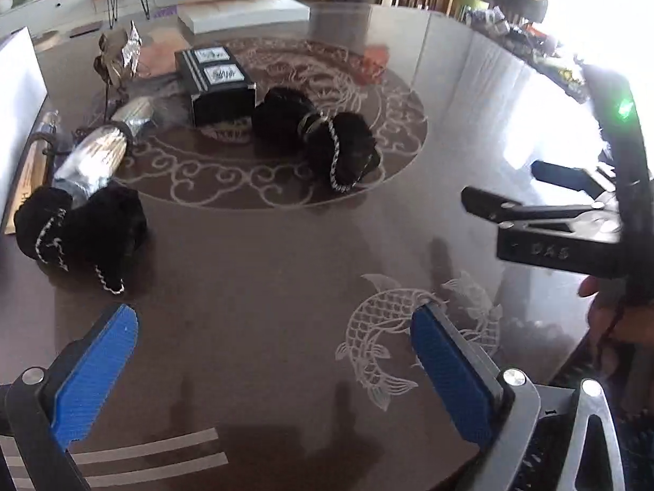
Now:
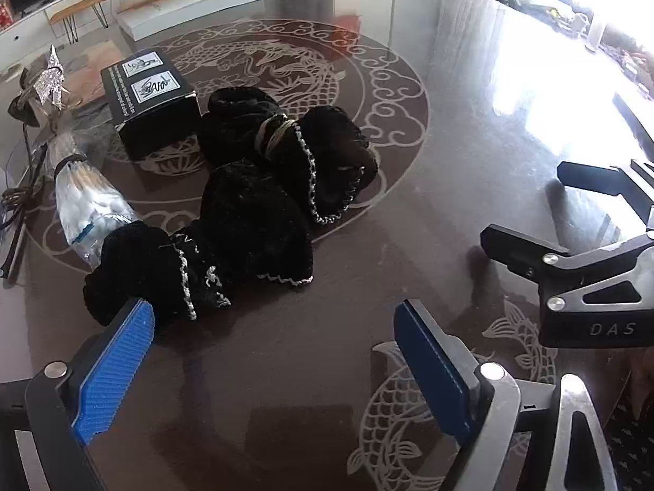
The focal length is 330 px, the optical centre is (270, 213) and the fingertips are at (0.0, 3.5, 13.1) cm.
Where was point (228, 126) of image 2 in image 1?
[279, 114]
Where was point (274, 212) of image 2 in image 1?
[301, 178]
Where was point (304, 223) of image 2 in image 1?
[322, 188]
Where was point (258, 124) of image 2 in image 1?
[302, 116]
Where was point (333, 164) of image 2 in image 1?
[349, 150]
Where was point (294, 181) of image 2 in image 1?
[317, 160]
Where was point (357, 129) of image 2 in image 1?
[371, 134]
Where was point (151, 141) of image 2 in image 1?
[211, 115]
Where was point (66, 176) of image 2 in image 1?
[137, 126]
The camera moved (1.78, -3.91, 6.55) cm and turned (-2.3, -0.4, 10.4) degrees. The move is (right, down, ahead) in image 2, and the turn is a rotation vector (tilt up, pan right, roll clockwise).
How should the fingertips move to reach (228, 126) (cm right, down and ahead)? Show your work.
Same point in image 1: (279, 114)
Lens distortion: small
Corrected for the turn = (279, 114) rotated by (2.3, 0.4, -10.4) degrees = (262, 99)
Parallax in x = 262 - 228 = 34 px
Pixels from centre = 262 - 270 = -8 px
Depth = (focal length · move right - pixels from centre · move ahead) / parallax = (330 · 1.78 - (-8) · 6.55) / 34 = (587.4 - (-52.4)) / 34 = 639.8 / 34 = 18.8 cm
Right of the camera ≈ -2.5 cm
Down from the camera ≈ -5.1 cm
Offset = (right, down, depth) - fingertips = (-2.5, -5.1, 18.8) - (0.0, 3.5, 13.1) = (-2.5, -8.6, 5.7) cm
Between the fingers? no
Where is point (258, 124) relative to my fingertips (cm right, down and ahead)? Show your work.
Same point in image 1: (302, 116)
Lens distortion: small
Corrected for the turn = (302, 116) rotated by (2.3, 0.4, -10.4) degrees = (285, 97)
Parallax in x = 285 - 258 = 27 px
Pixels from centre = 285 - 270 = 15 px
Depth = (focal length · move right - pixels from centre · move ahead) / parallax = (330 · 1.78 - 15 · 6.55) / 27 = (587.4 - 98.25) / 27 = 489.15 / 27 = 18.1 cm
Right of the camera = (x - centre x) · depth / focal length = (258 - 270) · 18.1 / 330 = -0.7 cm
Down from the camera = (y - centre y) · depth / focal length = (124 - 213) · 18.1 / 330 = -4.9 cm
Offset = (right, down, depth) - fingertips = (-0.7, -4.9, 18.1) - (0.0, 3.5, 13.1) = (-0.7, -8.4, 5.0) cm
Between the fingers? no
